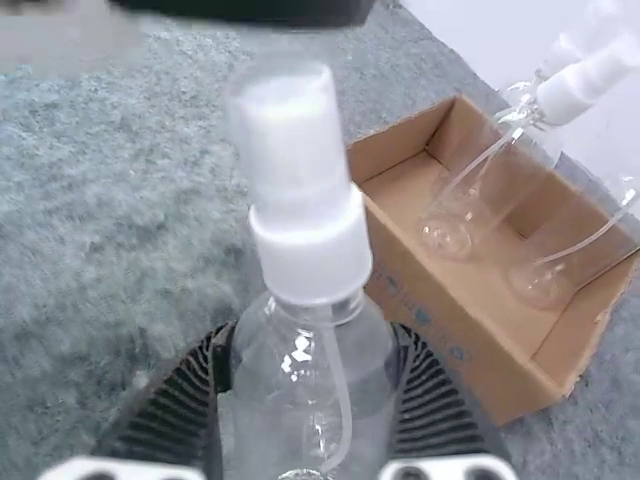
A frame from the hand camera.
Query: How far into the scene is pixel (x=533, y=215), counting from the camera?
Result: around 14.8 inches
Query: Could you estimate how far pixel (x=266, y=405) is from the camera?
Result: around 4.1 inches
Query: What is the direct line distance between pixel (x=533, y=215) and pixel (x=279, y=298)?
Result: around 13.2 inches
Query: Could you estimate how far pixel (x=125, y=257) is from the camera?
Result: around 9.8 inches
